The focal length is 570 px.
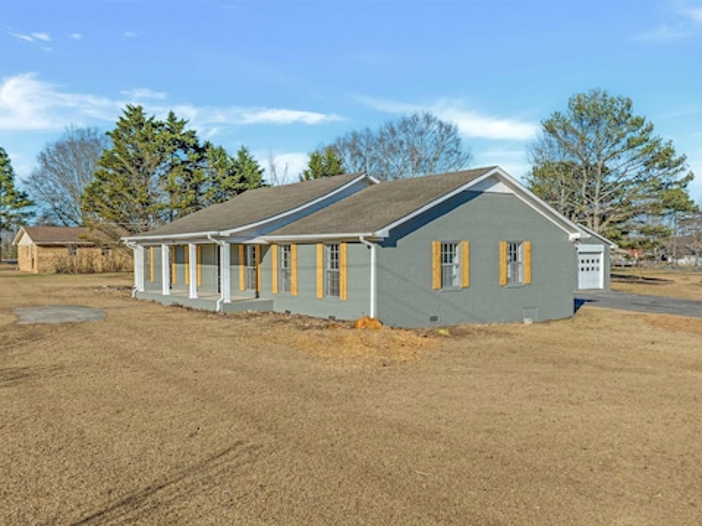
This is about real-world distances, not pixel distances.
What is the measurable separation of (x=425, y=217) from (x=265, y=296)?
6.40m

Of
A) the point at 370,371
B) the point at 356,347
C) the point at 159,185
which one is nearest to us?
the point at 370,371

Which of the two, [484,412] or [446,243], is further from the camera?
[446,243]

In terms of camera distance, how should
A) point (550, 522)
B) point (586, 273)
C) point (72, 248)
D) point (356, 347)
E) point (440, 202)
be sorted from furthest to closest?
point (72, 248) > point (586, 273) > point (440, 202) > point (356, 347) > point (550, 522)

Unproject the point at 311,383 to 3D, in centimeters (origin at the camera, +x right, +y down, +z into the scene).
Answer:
(-62, 189, 897)

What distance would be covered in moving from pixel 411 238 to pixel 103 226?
2954cm

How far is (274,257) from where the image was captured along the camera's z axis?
1858 centimetres

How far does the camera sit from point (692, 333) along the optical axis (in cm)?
1507

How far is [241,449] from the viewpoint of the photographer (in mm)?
5882

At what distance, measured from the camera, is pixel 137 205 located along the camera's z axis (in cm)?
3697

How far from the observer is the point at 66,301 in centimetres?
2261

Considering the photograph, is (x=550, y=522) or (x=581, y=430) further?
(x=581, y=430)

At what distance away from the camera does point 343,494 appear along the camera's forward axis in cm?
480

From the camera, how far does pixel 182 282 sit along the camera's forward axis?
2488cm

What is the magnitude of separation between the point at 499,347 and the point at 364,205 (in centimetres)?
749

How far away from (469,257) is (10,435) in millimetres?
12721

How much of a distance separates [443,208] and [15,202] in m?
62.9

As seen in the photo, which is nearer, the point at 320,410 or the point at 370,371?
the point at 320,410

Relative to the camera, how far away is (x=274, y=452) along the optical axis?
5821mm

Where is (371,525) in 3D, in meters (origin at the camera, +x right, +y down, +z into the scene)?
(0.15, 1.95, 4.25)

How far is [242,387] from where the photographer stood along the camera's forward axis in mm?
8564

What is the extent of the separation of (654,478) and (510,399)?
112 inches

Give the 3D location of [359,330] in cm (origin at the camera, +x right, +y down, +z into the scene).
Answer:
(21, 165, 1398)
